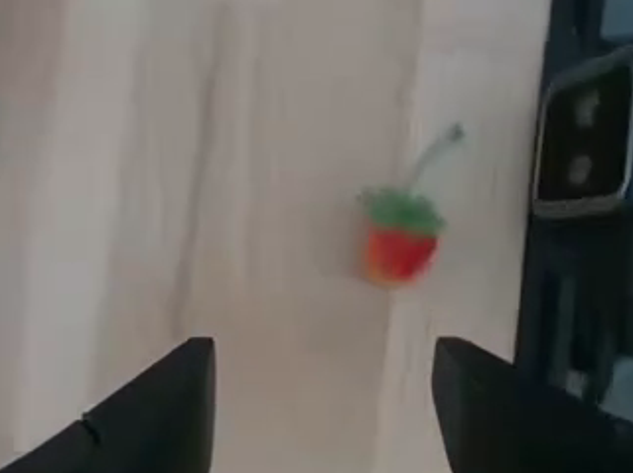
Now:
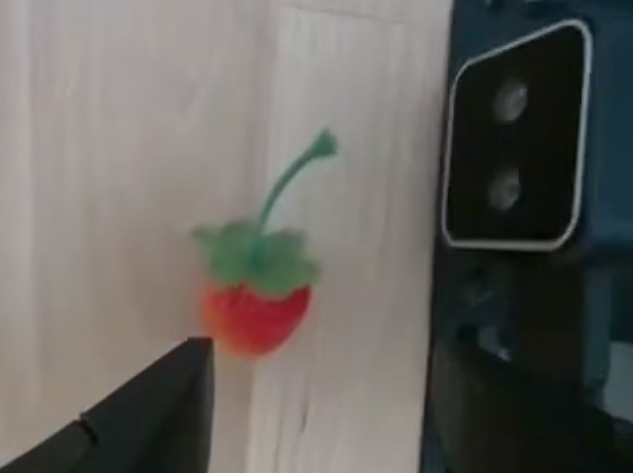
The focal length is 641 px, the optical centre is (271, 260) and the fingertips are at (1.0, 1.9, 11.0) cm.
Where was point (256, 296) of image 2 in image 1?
[404, 237]
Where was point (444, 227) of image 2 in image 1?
[535, 197]
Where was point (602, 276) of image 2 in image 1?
out of view
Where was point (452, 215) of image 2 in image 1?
[541, 187]
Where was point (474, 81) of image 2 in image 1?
[558, 92]
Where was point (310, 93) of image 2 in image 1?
[442, 103]
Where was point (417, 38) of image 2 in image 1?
[519, 63]
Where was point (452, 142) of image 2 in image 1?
[543, 136]
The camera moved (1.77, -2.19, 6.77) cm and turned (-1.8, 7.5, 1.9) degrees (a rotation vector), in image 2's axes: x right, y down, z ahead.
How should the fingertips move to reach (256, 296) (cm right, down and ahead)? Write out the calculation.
Same point in image 1: (404, 237)
Lens distortion: small
Without the rotation = (404, 237) rotated by (1.8, -7.5, -1.9) degrees = (317, 214)
Parallax in y = 214 - 296 = -82 px
Pixels from centre = 214 - 260 = -46 px
Depth = (focal length · move down - pixels from centre · move ahead) / parallax = (641 · (-2.19) - (-46) · 6.77) / (-82) = (-1403.79 - (-311.42)) / (-82) = -1092.37 / (-82) = 13.3 cm
Right of the camera = (x - centre x) · depth / focal length = (256 - 271) · 13.3 / 641 = -0.3 cm
Down from the camera = (y - centre y) · depth / focal length = (296 - 260) · 13.3 / 641 = 0.7 cm
Offset = (right, down, depth) - fingertips = (-0.3, 0.7, 13.3) - (1.0, 1.9, 11.0) = (-1.3, -1.2, 2.3) cm
Between the fingers? no
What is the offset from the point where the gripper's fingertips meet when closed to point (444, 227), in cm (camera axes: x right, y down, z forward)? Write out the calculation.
Same point in image 1: (535, 197)
Lens distortion: small
Without the rotation = (535, 197) rotated by (1.8, -7.5, -1.9) degrees = (440, 173)
Parallax in y = 173 - 227 = -54 px
Pixels from centre = 173 - 260 = -87 px
Depth = (focal length · move down - pixels from centre · move ahead) / parallax = (641 · (-2.19) - (-87) · 6.77) / (-54) = (-1403.79 - (-588.99)) / (-54) = -814.8 / (-54) = 15.1 cm
Right of the camera = (x - centre x) · depth / focal length = (444 - 271) · 15.1 / 641 = 4.1 cm
Down from the camera = (y - centre y) · depth / focal length = (227 - 260) · 15.1 / 641 = -0.8 cm
Offset = (right, down, depth) - fingertips = (4.1, -0.8, 15.1) - (1.0, 1.9, 11.0) = (3.1, -2.7, 4.1) cm
Between the fingers? no
